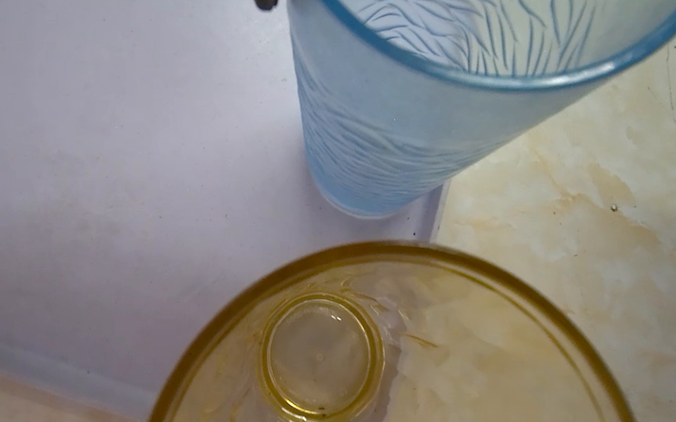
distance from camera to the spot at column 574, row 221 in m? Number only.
0.231

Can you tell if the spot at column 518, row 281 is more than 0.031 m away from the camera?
Yes.

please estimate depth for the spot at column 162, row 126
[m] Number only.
0.203

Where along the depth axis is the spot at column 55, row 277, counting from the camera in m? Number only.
0.185

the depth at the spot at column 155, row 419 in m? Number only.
0.062

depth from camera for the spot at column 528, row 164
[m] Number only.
0.232

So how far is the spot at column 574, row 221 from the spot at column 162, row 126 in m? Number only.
0.218

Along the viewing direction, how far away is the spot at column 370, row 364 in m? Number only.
0.203

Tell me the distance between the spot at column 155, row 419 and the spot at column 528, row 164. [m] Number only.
0.219

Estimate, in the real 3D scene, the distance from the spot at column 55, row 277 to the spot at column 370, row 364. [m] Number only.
0.159

